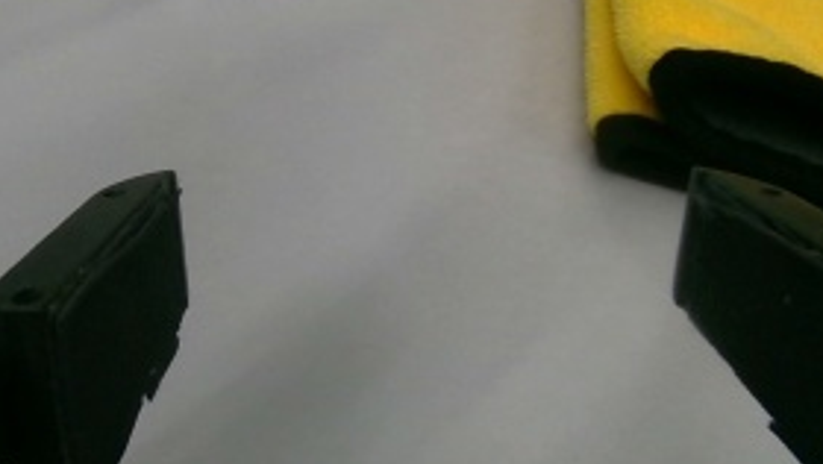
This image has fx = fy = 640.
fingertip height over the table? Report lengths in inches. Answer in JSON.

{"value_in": 1.9}

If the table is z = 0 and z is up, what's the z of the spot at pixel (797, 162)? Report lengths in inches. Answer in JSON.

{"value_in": 0.7}

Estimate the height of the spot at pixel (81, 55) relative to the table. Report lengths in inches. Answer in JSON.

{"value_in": 0.0}

